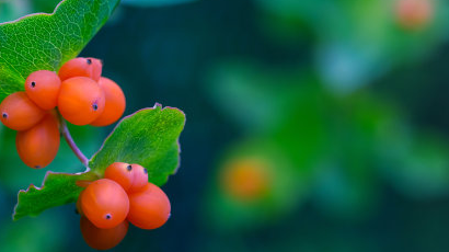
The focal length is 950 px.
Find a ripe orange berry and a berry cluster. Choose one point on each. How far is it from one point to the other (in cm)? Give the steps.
Ripe orange berry: at (39, 142), depth ≈ 16.1 cm
Berry cluster: at (69, 101), depth ≈ 15.8 cm
Difference across the image ≈ 0.9 cm
Depth difference = 16.1 - 15.8 = 0.3 cm
Distance = √(difference across the image² + depth difference²) = √(0.9² + 0.3²) = 0.9 cm
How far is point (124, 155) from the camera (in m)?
0.165
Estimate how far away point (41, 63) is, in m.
0.165
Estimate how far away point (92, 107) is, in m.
0.158
